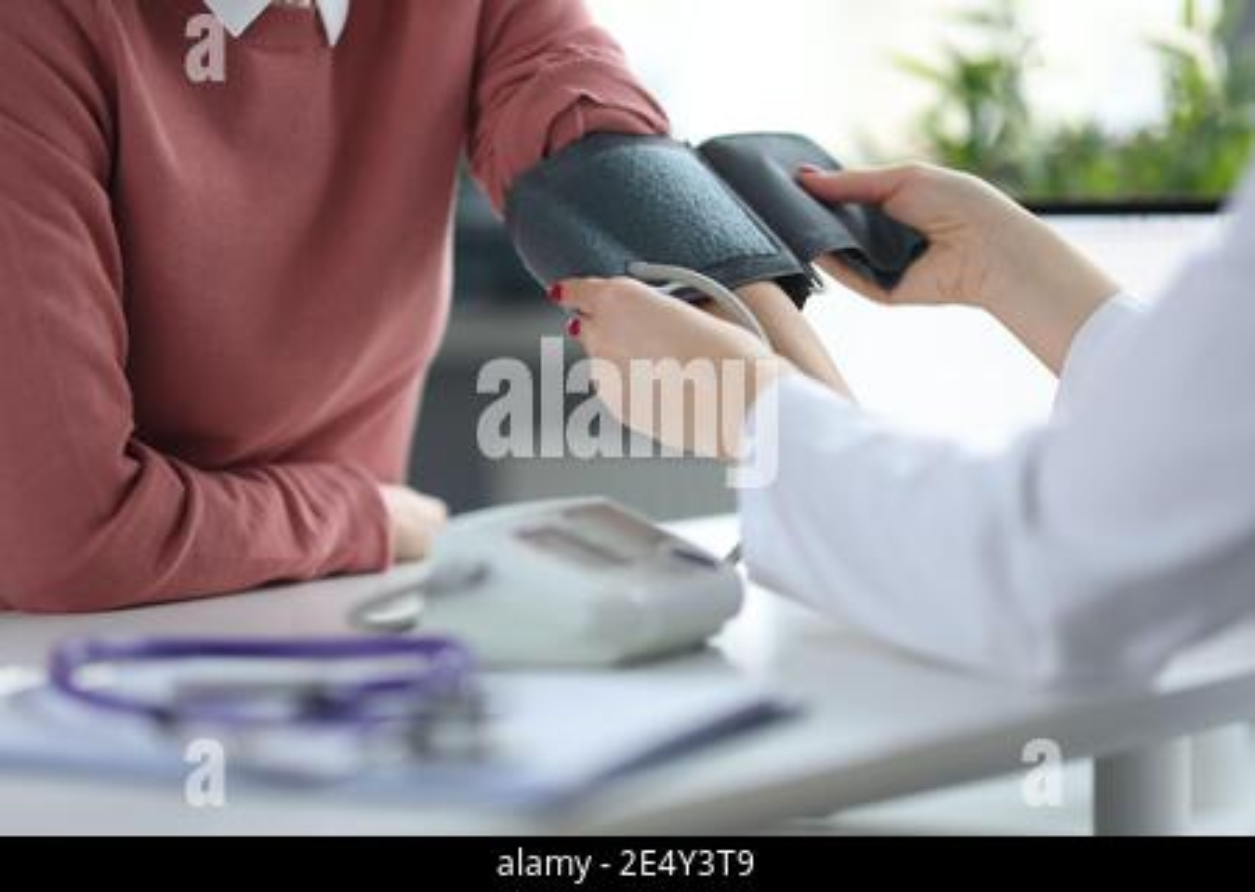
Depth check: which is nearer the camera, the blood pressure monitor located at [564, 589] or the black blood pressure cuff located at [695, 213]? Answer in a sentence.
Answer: Of the two, the blood pressure monitor located at [564, 589] and the black blood pressure cuff located at [695, 213], the one nearest the camera is the blood pressure monitor.
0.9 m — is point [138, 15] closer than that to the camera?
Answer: Nope.
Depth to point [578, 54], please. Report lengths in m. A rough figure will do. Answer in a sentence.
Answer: The depth of point [578, 54] is 2.0 m.
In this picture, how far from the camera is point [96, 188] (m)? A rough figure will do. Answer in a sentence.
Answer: The depth of point [96, 188] is 1.8 m.
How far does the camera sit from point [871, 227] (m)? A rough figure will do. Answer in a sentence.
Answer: The distance from the camera to point [871, 227] is 2.0 m.
